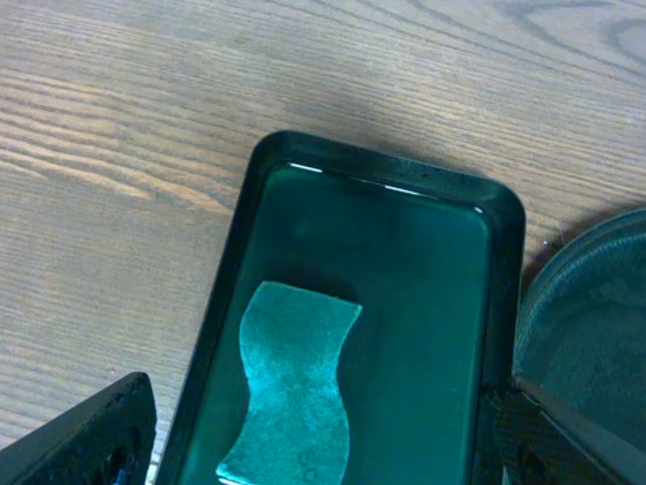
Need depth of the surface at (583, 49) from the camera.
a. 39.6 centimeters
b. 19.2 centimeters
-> a. 39.6 centimeters
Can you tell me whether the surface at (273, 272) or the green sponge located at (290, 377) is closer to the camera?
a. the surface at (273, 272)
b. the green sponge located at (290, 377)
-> b. the green sponge located at (290, 377)
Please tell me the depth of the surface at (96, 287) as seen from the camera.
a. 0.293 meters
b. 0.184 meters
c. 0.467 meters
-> a. 0.293 meters
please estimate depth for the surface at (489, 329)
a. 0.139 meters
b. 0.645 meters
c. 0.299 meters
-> c. 0.299 meters
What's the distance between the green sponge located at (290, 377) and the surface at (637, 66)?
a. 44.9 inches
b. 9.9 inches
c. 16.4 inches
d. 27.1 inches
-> c. 16.4 inches
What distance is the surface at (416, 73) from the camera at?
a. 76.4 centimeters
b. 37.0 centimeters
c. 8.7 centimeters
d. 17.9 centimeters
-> b. 37.0 centimeters
